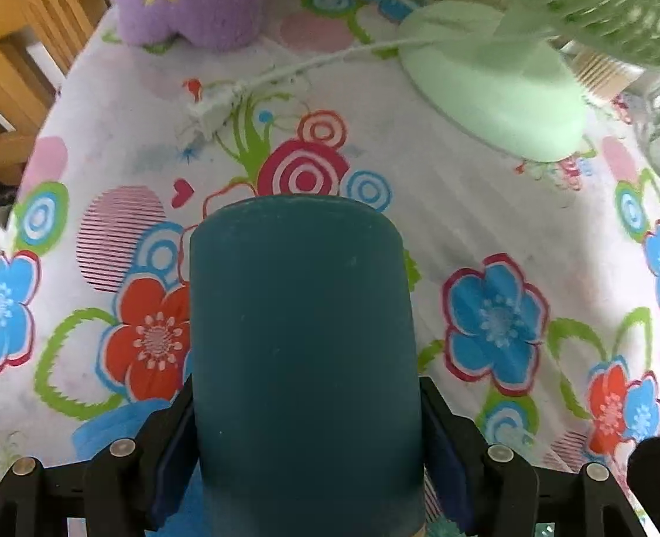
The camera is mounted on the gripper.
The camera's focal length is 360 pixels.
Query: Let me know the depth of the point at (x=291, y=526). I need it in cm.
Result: 7
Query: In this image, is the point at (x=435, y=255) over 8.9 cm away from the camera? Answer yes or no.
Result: Yes.
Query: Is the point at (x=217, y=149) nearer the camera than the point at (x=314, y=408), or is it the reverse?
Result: point at (x=314, y=408)
